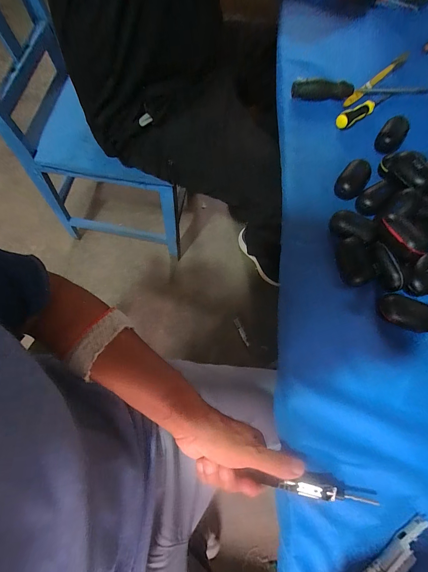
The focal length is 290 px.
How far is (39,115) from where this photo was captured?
0.86m

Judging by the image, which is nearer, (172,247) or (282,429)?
(282,429)

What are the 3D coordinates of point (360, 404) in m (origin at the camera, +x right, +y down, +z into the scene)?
(0.170, 0.137, 0.330)

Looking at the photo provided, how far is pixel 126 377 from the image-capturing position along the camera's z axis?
304 millimetres

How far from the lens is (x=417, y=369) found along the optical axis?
1.123ft

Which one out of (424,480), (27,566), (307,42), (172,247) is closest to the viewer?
(27,566)

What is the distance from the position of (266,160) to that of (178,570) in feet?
2.17

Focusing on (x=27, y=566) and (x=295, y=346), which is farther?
(x=295, y=346)

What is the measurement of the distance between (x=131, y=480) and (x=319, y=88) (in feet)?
2.19

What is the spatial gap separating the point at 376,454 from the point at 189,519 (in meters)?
0.25

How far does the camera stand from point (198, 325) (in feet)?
3.32

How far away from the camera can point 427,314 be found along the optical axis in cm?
33.8

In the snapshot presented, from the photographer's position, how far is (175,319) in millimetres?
1017

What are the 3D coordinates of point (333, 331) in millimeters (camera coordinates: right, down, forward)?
(153, 58, 366)

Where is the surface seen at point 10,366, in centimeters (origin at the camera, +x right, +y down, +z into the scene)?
(-16.9, 6.7, 23.7)

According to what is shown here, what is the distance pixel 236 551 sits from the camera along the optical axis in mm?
789

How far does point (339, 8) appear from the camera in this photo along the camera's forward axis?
25.32 inches

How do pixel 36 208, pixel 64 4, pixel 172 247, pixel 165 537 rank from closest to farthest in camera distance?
1. pixel 165 537
2. pixel 64 4
3. pixel 172 247
4. pixel 36 208

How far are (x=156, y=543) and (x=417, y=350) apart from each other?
394 mm

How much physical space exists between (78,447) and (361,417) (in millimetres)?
307

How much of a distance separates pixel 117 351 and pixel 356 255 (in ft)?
1.07

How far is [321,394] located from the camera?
0.34 m
